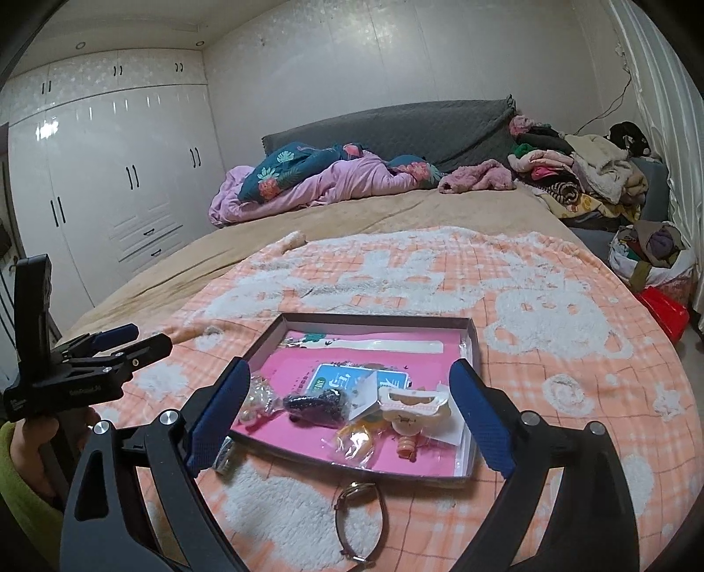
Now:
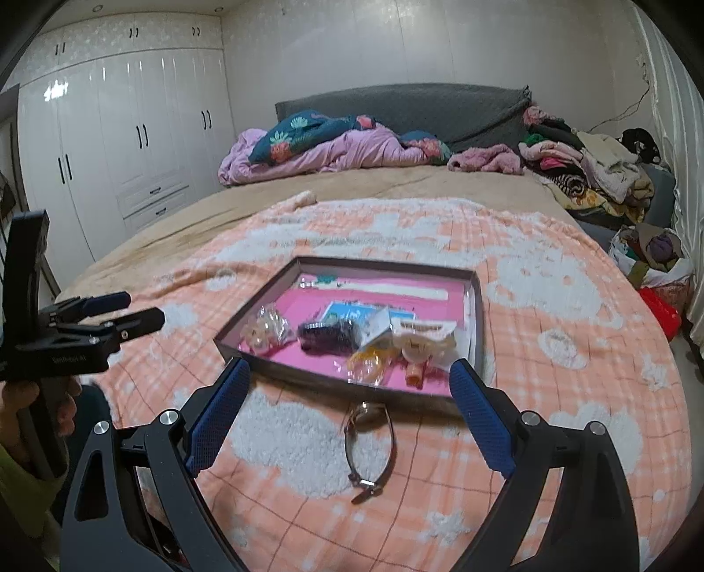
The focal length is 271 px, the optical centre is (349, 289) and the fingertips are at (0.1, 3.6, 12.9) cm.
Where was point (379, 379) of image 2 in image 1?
[369, 454]
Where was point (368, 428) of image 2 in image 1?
[360, 503]
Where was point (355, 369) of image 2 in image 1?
[344, 445]
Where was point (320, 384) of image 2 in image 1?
[308, 462]
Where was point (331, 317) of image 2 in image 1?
[318, 384]
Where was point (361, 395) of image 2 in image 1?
[350, 474]
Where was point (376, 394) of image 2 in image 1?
[365, 475]
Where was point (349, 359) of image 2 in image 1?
[337, 433]
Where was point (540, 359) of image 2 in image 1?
[544, 412]
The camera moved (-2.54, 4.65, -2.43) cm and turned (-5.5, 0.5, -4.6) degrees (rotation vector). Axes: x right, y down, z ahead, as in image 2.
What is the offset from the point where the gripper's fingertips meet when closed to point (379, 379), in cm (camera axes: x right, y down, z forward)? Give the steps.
Match in image 1: (369, 454)
Lens distortion: too large to triangulate
Estimated depth: about 26.7 cm
Right of the camera: about 3.0 cm
Down from the camera: about 9.3 cm
Offset = (right, down, depth) - fingertips = (3.0, 9.3, 26.7) - (0.1, 3.6, 12.9) = (2.9, 5.7, 13.8) cm
Between the fingers? no
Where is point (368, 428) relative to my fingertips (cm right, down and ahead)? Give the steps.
Match in image 1: (360, 503)
Lens distortion: too large to triangulate
Estimated depth: about 23.6 cm
Right of the camera: about 1.8 cm
Down from the camera: about 13.4 cm
Offset = (right, down, depth) - fingertips = (1.8, 13.4, 23.6) - (0.1, 3.6, 12.9) = (1.7, 9.8, 10.7) cm
Between the fingers? no
